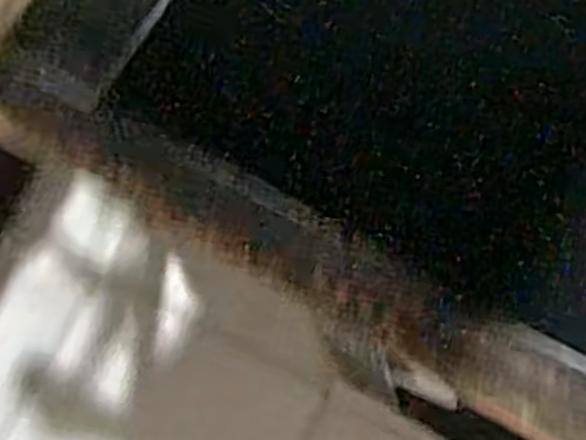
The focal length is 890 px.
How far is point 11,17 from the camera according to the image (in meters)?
0.67

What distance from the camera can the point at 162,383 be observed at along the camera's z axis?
1397 millimetres

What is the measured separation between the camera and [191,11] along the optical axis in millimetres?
656

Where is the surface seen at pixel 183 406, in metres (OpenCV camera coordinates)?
(-0.152, 0.270, 1.385)

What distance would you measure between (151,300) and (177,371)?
0.371 feet

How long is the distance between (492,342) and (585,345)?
0.188ft

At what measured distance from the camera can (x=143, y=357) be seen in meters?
1.40

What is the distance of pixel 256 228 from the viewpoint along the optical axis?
0.59m

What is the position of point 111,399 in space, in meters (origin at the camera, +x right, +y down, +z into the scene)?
(-0.258, 0.259, 1.409)

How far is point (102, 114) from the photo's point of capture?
640mm

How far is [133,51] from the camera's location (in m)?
0.65

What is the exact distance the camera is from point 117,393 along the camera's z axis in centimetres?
141.0

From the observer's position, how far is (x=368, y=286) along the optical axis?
1.829ft

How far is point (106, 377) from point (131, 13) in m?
0.86

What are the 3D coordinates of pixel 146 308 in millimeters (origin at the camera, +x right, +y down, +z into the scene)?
(-212, 129, 1415)
